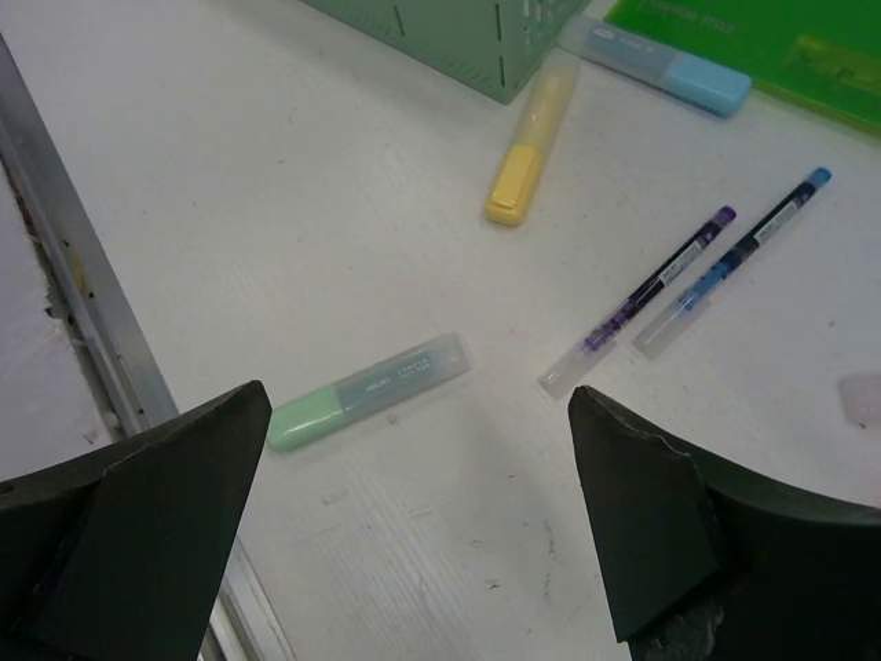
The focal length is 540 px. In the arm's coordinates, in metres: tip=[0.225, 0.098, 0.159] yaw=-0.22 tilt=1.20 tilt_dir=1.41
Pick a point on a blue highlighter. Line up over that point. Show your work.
Blue highlighter: pixel (693, 79)
Spot straight below the gripper: (469, 452)
Error right in the picture: about 0.134 m
Error up in the picture: about 0.208 m
Picture right, in the arm's axes = (cos(yaw), sin(yaw)) = (cos(-0.22), sin(-0.22)) = (0.976, -0.218)
Picture up, in the arm's axes = (-sin(yaw), cos(yaw)) = (0.218, 0.976)
Move = error right * picture right + error up * picture up = 0.134 * (0.976, -0.218) + 0.208 * (0.218, 0.976) = (0.176, 0.174) m
Goal = tip + move = (0.225, 0.098) + (0.176, 0.174) = (0.401, 0.272) m
Length of the move = sqrt(0.176^2 + 0.174^2) = 0.247 m
Lined up before moving (within 0.02 m)? 0.247 >= 0.02, so no
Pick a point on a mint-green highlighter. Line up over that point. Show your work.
Mint-green highlighter: pixel (375, 389)
Spot straight below the gripper: (469, 452)
Error right in the picture: about -0.049 m
Error up in the picture: about 0.033 m
Picture right, in the arm's axes = (cos(yaw), sin(yaw)) = (cos(-0.22), sin(-0.22)) = (0.976, -0.218)
Picture up, in the arm's axes = (-sin(yaw), cos(yaw)) = (0.218, 0.976)
Move = error right * picture right + error up * picture up = -0.049 * (0.976, -0.218) + 0.033 * (0.218, 0.976) = (-0.041, 0.043) m
Goal = tip + move = (0.225, 0.098) + (-0.041, 0.043) = (0.184, 0.141) m
Length of the move = sqrt((-0.041)^2 + 0.043^2) = 0.059 m
Lined up before moving (within 0.02 m)? 0.059 >= 0.02, so no
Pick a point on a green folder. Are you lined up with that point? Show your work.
Green folder: pixel (808, 51)
Spot straight below the gripper: (469, 452)
Error right in the picture: about 0.201 m
Error up in the picture: about 0.226 m
Picture right, in the arm's axes = (cos(yaw), sin(yaw)) = (cos(-0.22), sin(-0.22)) = (0.976, -0.218)
Picture up, in the arm's axes = (-sin(yaw), cos(yaw)) = (0.218, 0.976)
Move = error right * picture right + error up * picture up = 0.201 * (0.976, -0.218) + 0.226 * (0.218, 0.976) = (0.245, 0.177) m
Goal = tip + move = (0.225, 0.098) + (0.245, 0.177) = (0.470, 0.275) m
Length of the move = sqrt(0.245^2 + 0.177^2) = 0.302 m
Lined up (within 0.02 m)? 0.302 >= 0.02, so no
